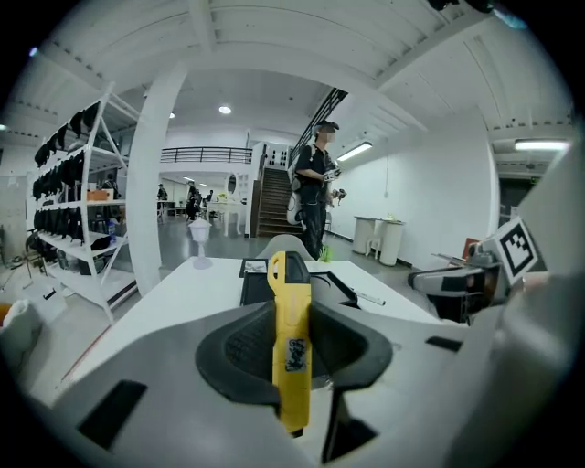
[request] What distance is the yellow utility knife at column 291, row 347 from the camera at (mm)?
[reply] Looks like 86 mm.
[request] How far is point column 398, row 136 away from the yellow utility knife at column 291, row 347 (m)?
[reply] ~3.752 m
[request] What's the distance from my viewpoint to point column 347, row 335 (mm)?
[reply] Its depth is about 62 mm.
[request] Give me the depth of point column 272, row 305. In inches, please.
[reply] It's about 3.8 in away.
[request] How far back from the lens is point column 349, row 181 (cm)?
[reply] Its depth is about 386.8 cm.
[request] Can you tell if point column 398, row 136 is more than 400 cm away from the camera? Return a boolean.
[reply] False
